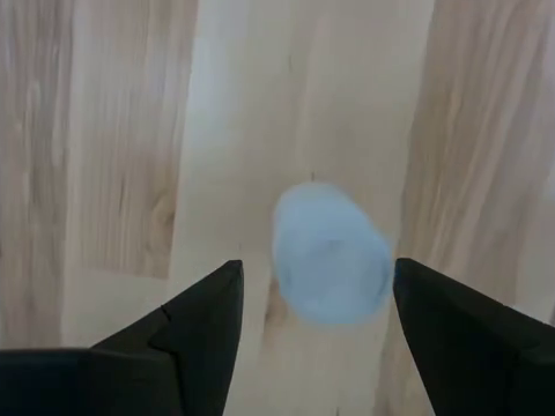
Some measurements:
- planar end effector move to the small pale bluish bottle at column 333, row 265: Right: 0.3 cm, then up: 0.9 cm
